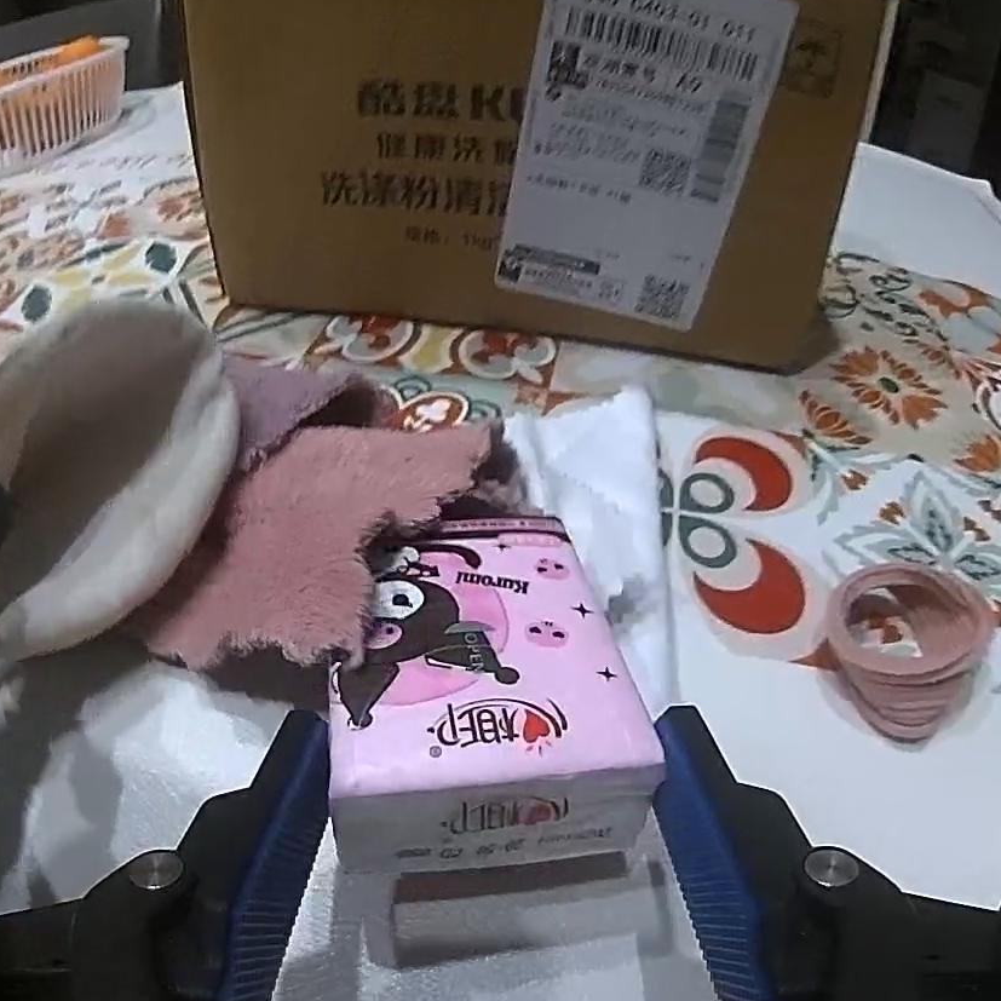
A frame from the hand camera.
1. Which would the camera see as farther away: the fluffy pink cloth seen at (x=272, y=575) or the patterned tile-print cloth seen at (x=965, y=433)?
The patterned tile-print cloth
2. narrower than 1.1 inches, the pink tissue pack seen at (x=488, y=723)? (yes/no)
No
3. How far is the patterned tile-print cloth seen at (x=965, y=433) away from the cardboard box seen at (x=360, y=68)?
10.1 inches
